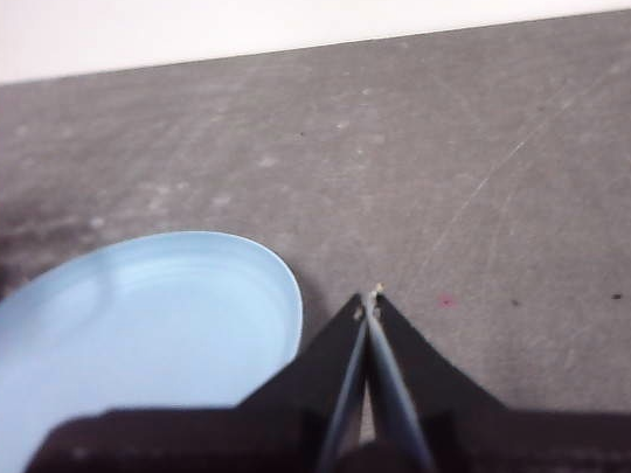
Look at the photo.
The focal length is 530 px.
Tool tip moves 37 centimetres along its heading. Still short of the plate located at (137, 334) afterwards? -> No.
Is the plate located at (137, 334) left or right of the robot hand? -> Left.
